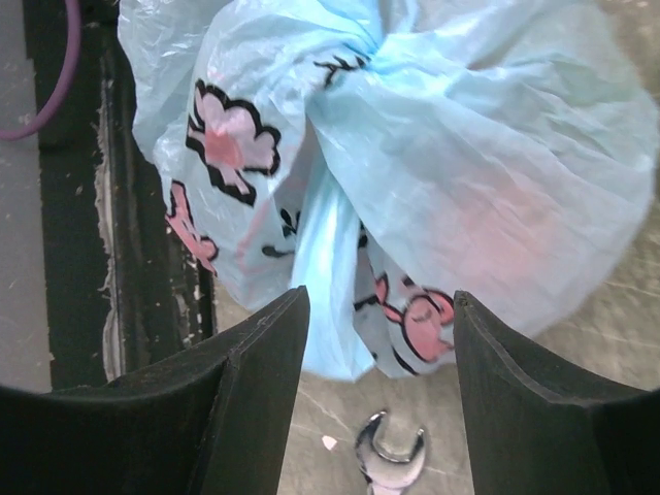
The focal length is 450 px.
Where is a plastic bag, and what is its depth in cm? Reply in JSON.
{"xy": [455, 113], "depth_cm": 15.2}
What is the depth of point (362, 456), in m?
0.30
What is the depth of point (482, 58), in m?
0.17
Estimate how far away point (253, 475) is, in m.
0.10
